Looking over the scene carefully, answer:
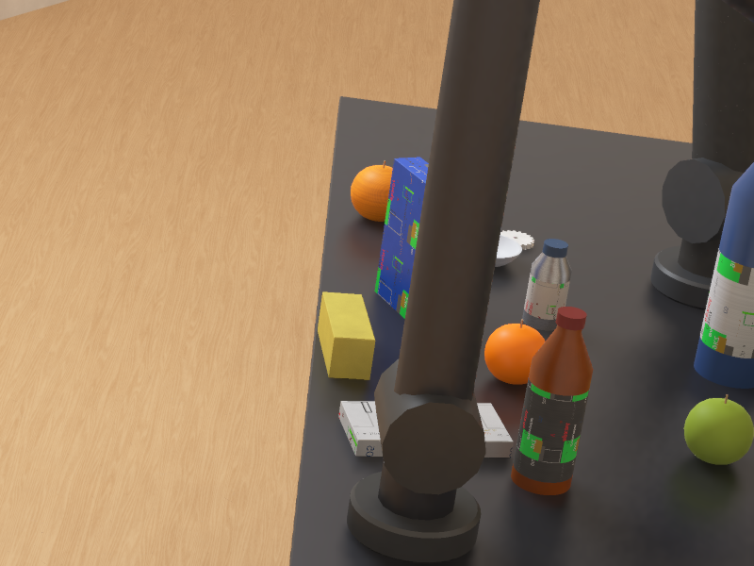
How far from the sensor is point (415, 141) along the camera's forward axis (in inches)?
123.62

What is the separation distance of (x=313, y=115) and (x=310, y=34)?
0.71m

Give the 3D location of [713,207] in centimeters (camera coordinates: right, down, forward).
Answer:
(42.8, -9.6, 263.4)

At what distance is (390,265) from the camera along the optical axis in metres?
2.56

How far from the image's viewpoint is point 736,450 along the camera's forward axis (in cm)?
225.7

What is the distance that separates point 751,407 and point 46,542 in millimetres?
1289

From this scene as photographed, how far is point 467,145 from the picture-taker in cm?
186.7

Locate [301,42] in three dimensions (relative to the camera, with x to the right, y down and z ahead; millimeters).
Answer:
(-214, -678, 5863)

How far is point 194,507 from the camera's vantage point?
342.0 centimetres

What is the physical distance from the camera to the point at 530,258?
2.77m

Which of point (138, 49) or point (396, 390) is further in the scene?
point (138, 49)

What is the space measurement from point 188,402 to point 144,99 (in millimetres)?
1650

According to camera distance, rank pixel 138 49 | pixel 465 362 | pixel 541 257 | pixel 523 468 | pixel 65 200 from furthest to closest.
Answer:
1. pixel 138 49
2. pixel 65 200
3. pixel 541 257
4. pixel 523 468
5. pixel 465 362

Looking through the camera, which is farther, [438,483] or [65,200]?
[65,200]

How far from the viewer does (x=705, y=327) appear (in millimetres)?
2487

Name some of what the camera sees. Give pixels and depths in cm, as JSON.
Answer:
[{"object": "block", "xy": [346, 336], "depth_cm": 234.4}]

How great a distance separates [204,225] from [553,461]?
246.0 centimetres

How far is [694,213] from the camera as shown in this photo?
8.732 ft
